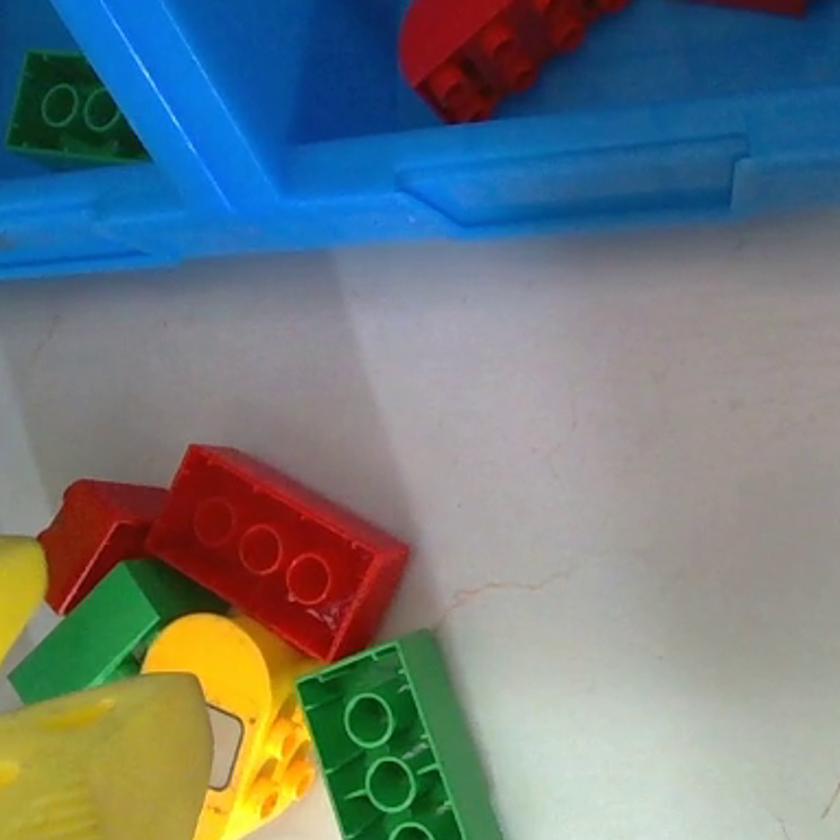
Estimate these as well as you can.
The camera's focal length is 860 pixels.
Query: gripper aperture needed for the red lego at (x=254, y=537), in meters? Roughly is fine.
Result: 0.03 m.
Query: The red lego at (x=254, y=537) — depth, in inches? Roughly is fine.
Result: 9 in.
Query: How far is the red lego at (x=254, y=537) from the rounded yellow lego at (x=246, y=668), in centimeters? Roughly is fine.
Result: 3 cm.
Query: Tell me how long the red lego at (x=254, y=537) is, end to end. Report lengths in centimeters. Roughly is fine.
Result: 7 cm.
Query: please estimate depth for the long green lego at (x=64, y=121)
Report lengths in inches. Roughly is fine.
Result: 10 in.
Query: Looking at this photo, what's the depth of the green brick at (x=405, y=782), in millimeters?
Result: 212 mm.
